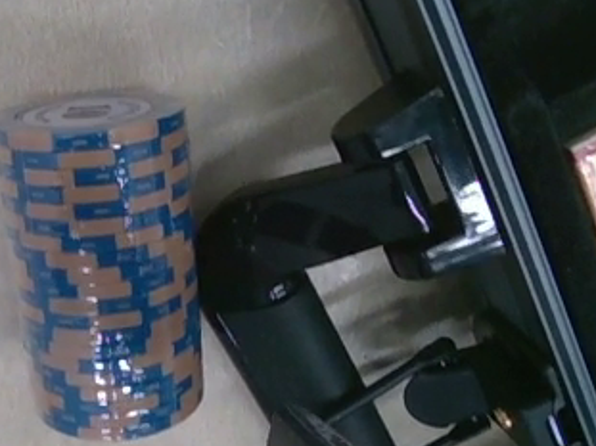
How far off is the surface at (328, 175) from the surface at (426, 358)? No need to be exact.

57 millimeters

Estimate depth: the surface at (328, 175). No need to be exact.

168 millimeters

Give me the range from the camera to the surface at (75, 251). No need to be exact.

154 millimeters

